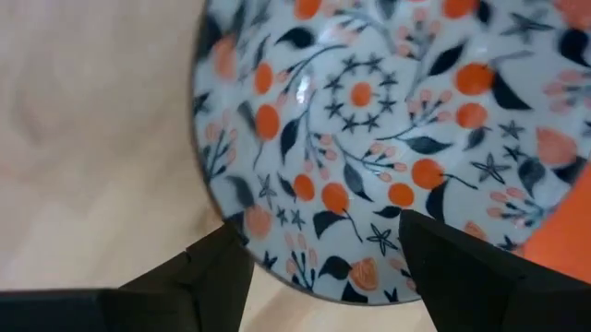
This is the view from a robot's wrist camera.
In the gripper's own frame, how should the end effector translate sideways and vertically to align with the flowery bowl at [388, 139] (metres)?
right by 0.031 m / up by 0.022 m
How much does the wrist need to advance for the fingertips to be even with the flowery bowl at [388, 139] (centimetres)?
3.5 cm
